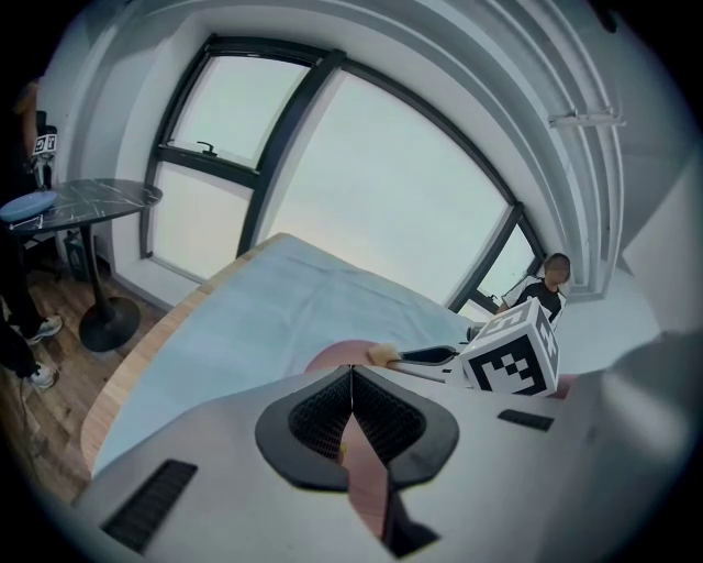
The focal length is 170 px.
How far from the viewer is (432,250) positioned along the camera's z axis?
1.096 metres

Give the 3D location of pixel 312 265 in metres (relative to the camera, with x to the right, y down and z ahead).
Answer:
(-0.127, -0.052, 0.514)

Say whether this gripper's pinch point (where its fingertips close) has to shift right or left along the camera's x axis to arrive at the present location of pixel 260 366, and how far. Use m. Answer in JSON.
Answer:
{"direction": "left", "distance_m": 0.118}

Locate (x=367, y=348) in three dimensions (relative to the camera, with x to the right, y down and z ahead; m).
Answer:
(0.025, 0.110, 0.263)

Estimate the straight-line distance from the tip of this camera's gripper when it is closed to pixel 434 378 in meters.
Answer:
0.109

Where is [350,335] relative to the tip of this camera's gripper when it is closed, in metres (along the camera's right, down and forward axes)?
(-0.011, 0.050, 0.198)

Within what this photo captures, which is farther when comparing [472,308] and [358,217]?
[472,308]

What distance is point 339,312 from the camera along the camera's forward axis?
1.183ft

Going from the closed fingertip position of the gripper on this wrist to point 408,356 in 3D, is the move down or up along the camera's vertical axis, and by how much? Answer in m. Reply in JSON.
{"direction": "down", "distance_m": 0.061}

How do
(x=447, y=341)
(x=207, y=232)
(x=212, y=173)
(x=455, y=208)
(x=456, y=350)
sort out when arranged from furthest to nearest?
1. (x=455, y=208)
2. (x=207, y=232)
3. (x=212, y=173)
4. (x=447, y=341)
5. (x=456, y=350)

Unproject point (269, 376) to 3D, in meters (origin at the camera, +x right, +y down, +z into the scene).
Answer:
(-0.097, 0.111, 0.167)

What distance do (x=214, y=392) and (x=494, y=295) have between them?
2015 mm

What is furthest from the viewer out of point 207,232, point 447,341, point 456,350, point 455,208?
point 455,208

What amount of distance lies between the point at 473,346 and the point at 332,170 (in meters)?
0.995

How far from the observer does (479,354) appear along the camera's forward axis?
110 mm

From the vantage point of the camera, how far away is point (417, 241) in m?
1.057

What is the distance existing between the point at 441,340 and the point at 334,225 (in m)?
0.806

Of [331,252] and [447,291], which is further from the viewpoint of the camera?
[447,291]

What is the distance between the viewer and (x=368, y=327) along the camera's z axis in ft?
1.206

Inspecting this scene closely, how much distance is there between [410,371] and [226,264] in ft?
3.870

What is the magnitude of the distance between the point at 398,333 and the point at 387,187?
844 millimetres

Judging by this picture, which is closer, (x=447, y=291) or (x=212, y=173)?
(x=212, y=173)

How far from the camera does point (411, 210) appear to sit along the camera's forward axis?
3.151ft

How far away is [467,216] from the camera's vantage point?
3.313 feet

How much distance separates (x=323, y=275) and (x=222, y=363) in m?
0.366

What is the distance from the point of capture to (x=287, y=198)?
0.856m

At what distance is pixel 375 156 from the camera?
2.636 feet
